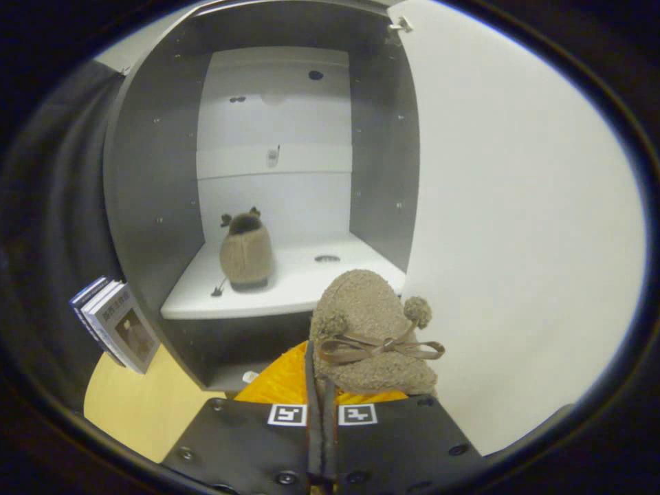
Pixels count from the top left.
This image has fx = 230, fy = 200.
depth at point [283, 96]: 394 mm
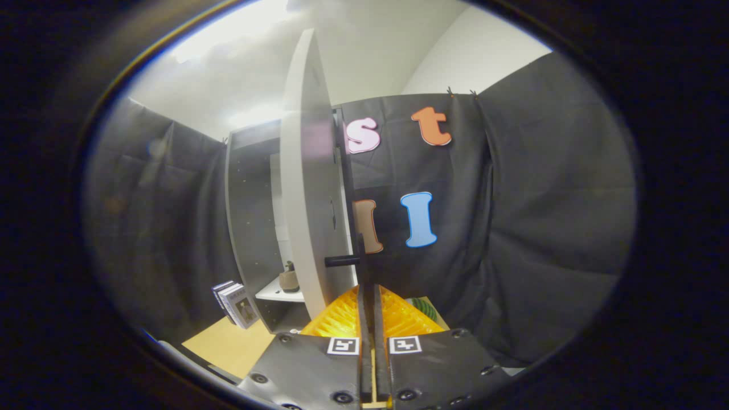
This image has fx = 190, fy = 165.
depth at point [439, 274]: 992 mm
